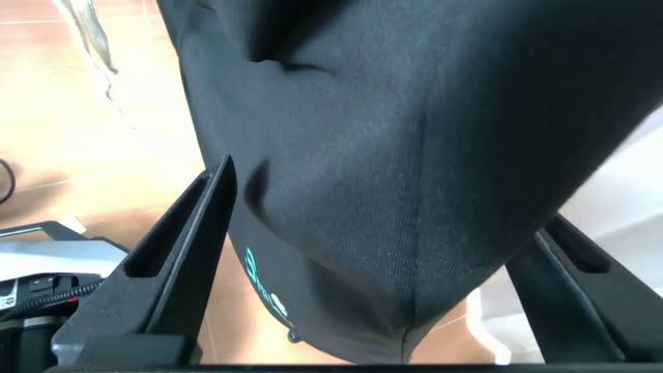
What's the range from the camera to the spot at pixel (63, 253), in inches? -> 30.7 inches
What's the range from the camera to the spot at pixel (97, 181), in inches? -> 43.5 inches
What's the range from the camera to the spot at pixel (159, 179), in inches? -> 45.9 inches
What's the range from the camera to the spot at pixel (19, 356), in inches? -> 25.7 inches
